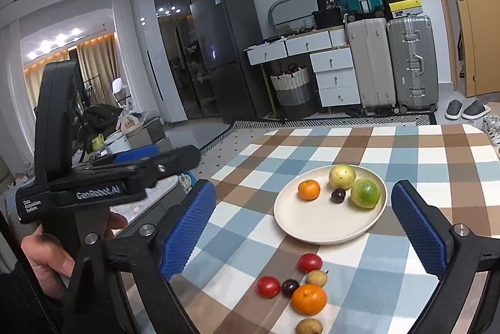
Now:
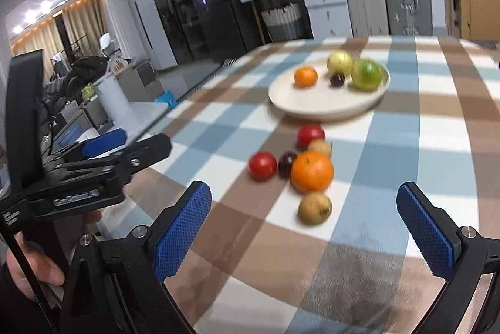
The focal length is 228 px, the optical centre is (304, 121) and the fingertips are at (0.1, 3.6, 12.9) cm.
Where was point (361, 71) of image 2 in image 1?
[360, 193]
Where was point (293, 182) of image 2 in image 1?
[293, 306]
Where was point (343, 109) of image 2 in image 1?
[340, 237]
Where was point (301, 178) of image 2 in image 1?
[300, 305]
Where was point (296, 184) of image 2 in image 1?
[295, 308]
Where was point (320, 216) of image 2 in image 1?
out of view
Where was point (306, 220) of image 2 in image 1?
out of view
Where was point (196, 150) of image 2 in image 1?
[209, 255]
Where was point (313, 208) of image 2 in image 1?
[307, 331]
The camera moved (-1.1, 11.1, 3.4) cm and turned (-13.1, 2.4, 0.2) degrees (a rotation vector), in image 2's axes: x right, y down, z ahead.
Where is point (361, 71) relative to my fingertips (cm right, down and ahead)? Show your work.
Same point in image 1: (360, 193)
Lens distortion: too large to triangulate
Depth by eye ~ 33.3 cm
Right of the camera ~ 8.7 cm
Down from the camera ~ -7.5 cm
From the fingertips = (right, down, depth) - fingertips = (8.7, -7.5, 33.3) - (0.1, 3.6, 12.9) = (8.6, -11.1, 20.4) cm
Between the fingers? no
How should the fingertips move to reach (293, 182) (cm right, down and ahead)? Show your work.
Same point in image 1: (293, 306)
Lens distortion: too large to triangulate
Depth by eye ~ 21.8 cm
Right of the camera ~ -1.1 cm
Down from the camera ~ 6.0 cm
From the fingertips = (right, down, depth) - fingertips = (-1.1, 6.0, 21.8) - (0.1, 3.6, 12.9) = (-1.2, 2.4, 8.9) cm
Between the fingers? no
